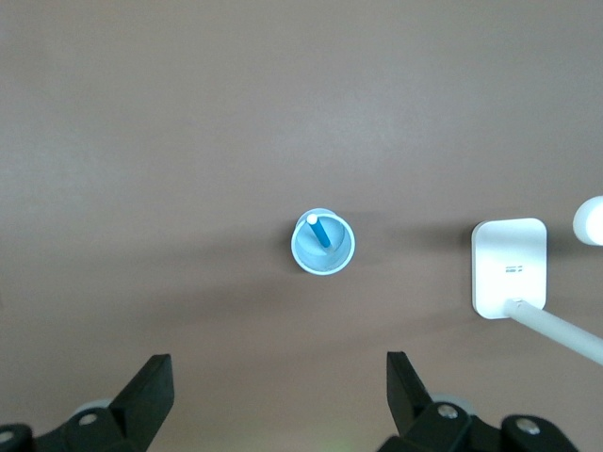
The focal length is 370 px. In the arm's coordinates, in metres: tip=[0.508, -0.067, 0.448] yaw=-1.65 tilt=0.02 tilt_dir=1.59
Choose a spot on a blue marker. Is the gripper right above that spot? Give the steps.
Blue marker: at (313, 218)
Spot straight below the gripper: (301, 232)
Offset right in the image: about 0.019 m
Offset up in the image: about 0.033 m
Image right, in the arm's axes = (cos(yaw), sin(yaw)) = (cos(-1.65), sin(-1.65)) = (-0.079, -0.997)
Image up, in the arm's axes = (-sin(yaw), cos(yaw)) = (0.997, -0.079)
Move = offset right * image right + offset up * image up = 0.019 * (-0.079, -0.997) + 0.033 * (0.997, -0.079) = (0.031, -0.022) m
Goal = tip + move = (0.508, -0.067) + (0.031, -0.022) = (0.539, -0.089) m
Distance to move = sqrt(0.031^2 + (-0.022)^2) = 0.038 m
Lined up (within 0.02 m)? 0.038 >= 0.02, so no
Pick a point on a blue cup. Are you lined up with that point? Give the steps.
Blue cup: at (318, 259)
Spot straight below the gripper: (301, 232)
Offset right in the image: about 0.028 m
Offset up in the image: about -0.040 m
Image right, in the arm's axes = (cos(yaw), sin(yaw)) = (cos(-1.65), sin(-1.65)) = (-0.079, -0.997)
Image up, in the arm's axes = (-sin(yaw), cos(yaw)) = (0.997, -0.079)
Move = offset right * image right + offset up * image up = 0.028 * (-0.079, -0.997) + (-0.040) * (0.997, -0.079) = (-0.042, -0.025) m
Goal = tip + move = (0.508, -0.067) + (-0.042, -0.025) = (0.466, -0.092) m
Distance to move = sqrt((-0.042)^2 + (-0.025)^2) = 0.049 m
Lined up (within 0.02 m)? 0.049 >= 0.02, so no
